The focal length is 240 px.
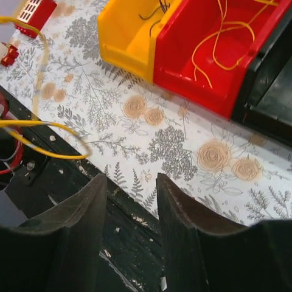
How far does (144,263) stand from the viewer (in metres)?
0.307

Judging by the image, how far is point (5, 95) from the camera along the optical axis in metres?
0.544

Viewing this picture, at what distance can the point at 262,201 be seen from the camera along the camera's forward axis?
0.273 meters

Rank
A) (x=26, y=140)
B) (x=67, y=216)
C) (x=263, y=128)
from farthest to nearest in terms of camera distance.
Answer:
(x=26, y=140), (x=263, y=128), (x=67, y=216)

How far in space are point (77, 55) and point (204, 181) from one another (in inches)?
13.95

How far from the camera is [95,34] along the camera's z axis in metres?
0.473

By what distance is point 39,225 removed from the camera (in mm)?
67

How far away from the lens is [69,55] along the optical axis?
0.487 metres

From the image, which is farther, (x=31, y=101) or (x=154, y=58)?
(x=31, y=101)

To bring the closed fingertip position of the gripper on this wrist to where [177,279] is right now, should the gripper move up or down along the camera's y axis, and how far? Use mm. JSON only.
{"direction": "down", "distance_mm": 26}

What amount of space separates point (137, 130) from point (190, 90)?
103 millimetres

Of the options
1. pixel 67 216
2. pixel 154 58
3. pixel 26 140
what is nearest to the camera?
pixel 67 216

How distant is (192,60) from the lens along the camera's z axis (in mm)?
354

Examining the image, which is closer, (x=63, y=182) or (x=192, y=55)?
(x=192, y=55)

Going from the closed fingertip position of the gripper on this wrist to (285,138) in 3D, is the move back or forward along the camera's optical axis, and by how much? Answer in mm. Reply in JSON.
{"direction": "forward", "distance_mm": 103}

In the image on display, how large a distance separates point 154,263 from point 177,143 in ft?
0.526

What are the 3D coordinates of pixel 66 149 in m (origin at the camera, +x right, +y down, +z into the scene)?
(-0.146, 0.006, 0.432)

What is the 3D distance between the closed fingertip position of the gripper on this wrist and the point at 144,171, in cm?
19.4

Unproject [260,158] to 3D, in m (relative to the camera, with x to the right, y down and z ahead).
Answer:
(0.134, 0.015, 0.287)

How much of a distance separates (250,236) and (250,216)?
0.862 ft

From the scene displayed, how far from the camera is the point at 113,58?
381 mm

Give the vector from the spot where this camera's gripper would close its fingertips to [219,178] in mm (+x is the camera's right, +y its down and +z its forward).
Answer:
(100, 20, 149)

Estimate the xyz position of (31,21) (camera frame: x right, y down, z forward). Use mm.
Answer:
(-265, -288, 538)

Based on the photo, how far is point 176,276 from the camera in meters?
0.086

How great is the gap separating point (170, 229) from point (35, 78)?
0.516 metres

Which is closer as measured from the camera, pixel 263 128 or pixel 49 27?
pixel 263 128

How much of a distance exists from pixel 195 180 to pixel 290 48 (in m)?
0.191
